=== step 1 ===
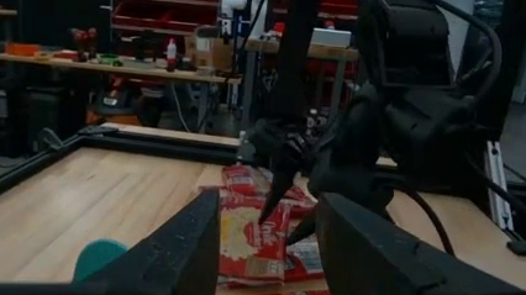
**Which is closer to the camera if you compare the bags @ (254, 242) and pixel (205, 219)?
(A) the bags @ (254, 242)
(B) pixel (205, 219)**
B

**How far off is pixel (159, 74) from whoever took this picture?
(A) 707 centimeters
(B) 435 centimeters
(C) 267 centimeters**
C

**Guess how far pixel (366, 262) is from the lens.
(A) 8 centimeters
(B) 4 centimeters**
A

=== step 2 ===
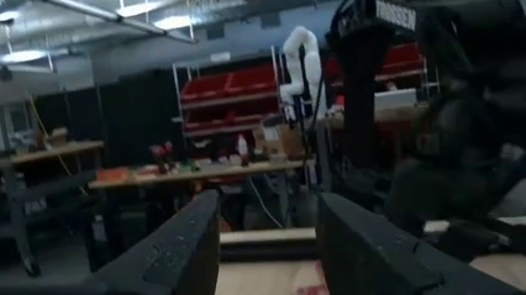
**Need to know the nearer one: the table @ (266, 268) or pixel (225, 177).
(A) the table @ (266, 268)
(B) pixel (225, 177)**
A

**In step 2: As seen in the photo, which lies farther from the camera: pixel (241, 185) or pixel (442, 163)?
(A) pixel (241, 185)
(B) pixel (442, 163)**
A

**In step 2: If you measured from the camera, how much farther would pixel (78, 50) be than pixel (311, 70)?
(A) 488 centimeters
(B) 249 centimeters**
B

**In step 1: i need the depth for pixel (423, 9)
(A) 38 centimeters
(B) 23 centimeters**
A

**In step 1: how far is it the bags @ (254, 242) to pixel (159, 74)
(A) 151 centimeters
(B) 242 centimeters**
B

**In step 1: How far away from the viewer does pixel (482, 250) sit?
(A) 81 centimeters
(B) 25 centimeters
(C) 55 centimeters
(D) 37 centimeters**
C

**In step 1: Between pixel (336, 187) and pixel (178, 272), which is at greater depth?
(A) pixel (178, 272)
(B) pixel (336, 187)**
B

